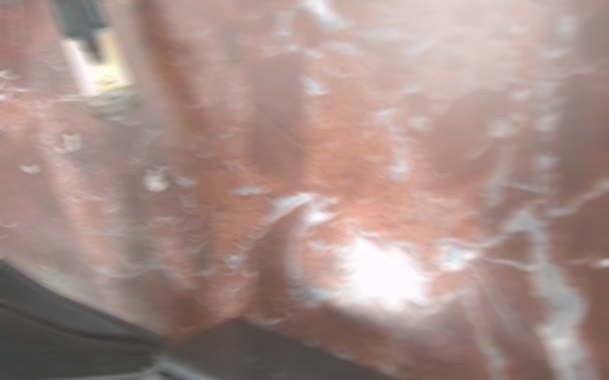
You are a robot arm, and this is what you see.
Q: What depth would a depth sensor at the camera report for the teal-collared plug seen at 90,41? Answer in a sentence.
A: The distance from the camera to the teal-collared plug seen at 90,41 comes out to 14cm.
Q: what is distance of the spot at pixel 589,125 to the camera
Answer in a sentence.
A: Looking through the camera, the spot at pixel 589,125 is about 9cm away.
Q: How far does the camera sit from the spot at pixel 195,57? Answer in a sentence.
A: The distance between the lens and the spot at pixel 195,57 is 15cm.
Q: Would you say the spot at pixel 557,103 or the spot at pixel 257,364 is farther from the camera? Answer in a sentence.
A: Between the spot at pixel 557,103 and the spot at pixel 257,364, the more distant from the lens is the spot at pixel 257,364.
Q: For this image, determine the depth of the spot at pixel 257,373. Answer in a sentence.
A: In camera coordinates, the spot at pixel 257,373 has a depth of 11cm.
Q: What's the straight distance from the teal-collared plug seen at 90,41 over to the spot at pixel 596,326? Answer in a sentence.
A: The segment joining the teal-collared plug seen at 90,41 and the spot at pixel 596,326 has a length of 14cm.
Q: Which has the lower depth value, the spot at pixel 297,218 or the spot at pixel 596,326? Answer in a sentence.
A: Measured from the camera, the closer of the spot at pixel 297,218 and the spot at pixel 596,326 is the spot at pixel 596,326.
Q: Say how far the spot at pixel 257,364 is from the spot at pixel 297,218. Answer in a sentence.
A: The 3D distance between the spot at pixel 257,364 and the spot at pixel 297,218 comes to 3cm.
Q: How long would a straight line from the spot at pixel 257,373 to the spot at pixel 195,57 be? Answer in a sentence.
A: The 3D distance between the spot at pixel 257,373 and the spot at pixel 195,57 comes to 8cm.
